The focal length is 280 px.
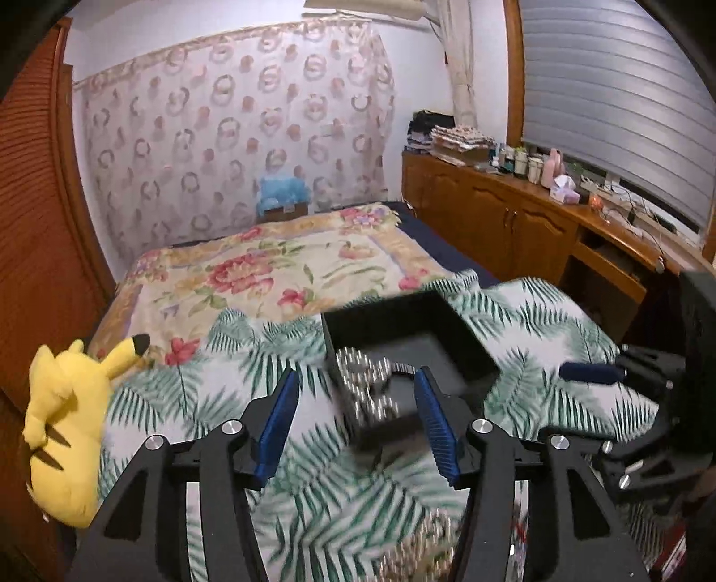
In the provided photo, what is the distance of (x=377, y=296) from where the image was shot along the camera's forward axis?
2.736ft

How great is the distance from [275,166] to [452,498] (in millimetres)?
2040

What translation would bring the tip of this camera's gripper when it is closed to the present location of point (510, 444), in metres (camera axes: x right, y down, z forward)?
(0.045, 0.007, -0.066)

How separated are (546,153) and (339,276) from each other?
160.7 cm

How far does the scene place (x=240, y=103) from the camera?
4.428 ft

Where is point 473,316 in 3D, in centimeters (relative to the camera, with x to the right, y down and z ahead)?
(15.2, 1.5, 34.0)

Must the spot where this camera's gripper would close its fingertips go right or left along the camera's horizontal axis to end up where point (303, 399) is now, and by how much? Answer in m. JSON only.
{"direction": "left", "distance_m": 0.052}

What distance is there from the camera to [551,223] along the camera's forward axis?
101.5cm

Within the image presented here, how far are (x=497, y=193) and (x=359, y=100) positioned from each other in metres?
1.198

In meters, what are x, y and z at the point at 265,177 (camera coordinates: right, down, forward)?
(-0.659, -0.908, 1.745)

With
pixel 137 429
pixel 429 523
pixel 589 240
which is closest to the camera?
pixel 429 523

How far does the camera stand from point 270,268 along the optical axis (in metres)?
0.997

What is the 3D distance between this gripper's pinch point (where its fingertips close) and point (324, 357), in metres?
0.170

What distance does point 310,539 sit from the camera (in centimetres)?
15.0

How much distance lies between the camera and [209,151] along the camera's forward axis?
145.4 cm

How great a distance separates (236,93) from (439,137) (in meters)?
1.386

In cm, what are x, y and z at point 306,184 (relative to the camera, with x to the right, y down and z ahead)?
(-37.9, -88.7, 187.1)

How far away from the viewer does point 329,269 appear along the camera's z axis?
981mm

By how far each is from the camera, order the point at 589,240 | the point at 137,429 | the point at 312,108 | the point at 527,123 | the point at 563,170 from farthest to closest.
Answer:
the point at 312,108 → the point at 527,123 → the point at 563,170 → the point at 589,240 → the point at 137,429

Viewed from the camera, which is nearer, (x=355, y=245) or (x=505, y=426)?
(x=505, y=426)

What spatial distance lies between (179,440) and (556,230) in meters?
1.432

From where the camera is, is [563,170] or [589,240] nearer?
[589,240]

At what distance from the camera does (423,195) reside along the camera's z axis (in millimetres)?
1953

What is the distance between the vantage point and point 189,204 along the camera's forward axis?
1.601 meters

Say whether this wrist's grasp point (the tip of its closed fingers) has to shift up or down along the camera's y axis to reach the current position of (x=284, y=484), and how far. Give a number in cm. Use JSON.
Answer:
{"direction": "down", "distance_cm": 11.3}

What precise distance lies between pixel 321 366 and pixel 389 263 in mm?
762
